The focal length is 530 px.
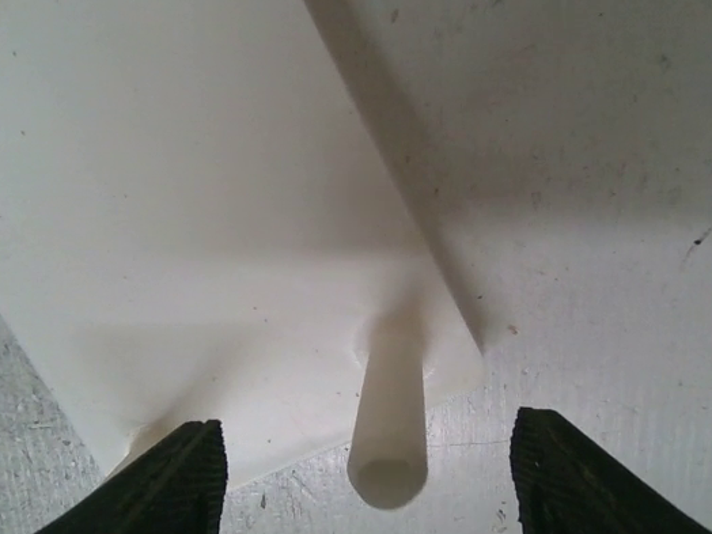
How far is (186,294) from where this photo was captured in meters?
0.162

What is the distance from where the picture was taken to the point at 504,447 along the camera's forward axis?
165 mm

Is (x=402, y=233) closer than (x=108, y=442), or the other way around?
(x=402, y=233)

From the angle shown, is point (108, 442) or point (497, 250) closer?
point (497, 250)

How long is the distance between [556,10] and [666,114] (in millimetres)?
41

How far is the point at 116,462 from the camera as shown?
0.579ft

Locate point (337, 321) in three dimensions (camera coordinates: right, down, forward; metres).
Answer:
(-0.006, 0.016, 0.159)

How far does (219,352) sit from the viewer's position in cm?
16.5

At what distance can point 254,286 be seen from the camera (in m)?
0.160

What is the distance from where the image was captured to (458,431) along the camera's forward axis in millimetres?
165

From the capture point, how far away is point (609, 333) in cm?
15.4

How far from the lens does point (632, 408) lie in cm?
15.9

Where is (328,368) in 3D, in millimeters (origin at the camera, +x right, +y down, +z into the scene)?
(-9, 31, 163)

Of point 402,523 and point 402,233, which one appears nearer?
point 402,233

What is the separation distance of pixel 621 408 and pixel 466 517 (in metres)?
0.060

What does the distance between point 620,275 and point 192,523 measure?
0.417ft

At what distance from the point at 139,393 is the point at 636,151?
0.166 meters

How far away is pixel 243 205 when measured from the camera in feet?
0.507

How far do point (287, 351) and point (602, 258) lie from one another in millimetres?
96

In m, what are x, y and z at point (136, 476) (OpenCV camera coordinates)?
(-0.030, 0.028, 0.071)

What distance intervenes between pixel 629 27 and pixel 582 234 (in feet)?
0.181
